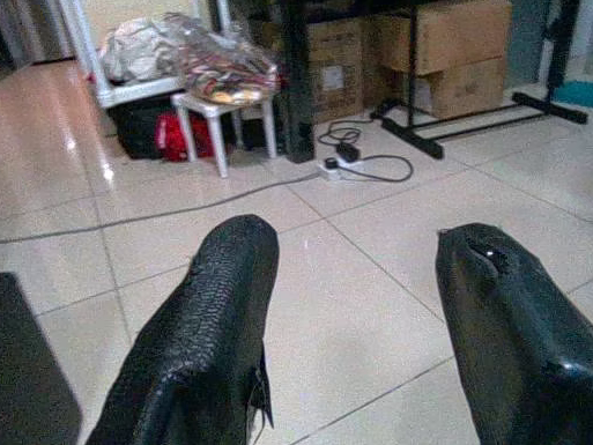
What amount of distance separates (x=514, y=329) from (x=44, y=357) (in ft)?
2.955

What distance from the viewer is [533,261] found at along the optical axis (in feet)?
0.238

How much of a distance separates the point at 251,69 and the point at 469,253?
1.431 meters

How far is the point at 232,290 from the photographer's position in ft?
0.229

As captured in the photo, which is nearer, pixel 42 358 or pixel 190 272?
pixel 190 272

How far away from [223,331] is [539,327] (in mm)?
42

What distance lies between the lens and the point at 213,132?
1.458 metres

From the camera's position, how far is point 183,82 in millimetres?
1474

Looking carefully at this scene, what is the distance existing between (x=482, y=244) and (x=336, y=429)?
2.595 feet

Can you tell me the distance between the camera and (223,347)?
0.205ft

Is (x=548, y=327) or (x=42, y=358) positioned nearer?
(x=548, y=327)

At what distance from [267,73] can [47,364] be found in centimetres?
98.5

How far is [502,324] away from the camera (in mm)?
69

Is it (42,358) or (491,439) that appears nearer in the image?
(491,439)

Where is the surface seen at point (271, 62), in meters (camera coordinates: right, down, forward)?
(-0.077, -0.492, 1.457)

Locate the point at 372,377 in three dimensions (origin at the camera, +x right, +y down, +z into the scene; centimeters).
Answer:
(13.9, 27.9, 86.1)

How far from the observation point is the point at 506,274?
0.071 m

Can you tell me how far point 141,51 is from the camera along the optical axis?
163.5cm

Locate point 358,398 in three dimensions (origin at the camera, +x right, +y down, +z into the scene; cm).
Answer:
(11.0, 30.6, 83.3)

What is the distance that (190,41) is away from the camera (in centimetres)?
142.0
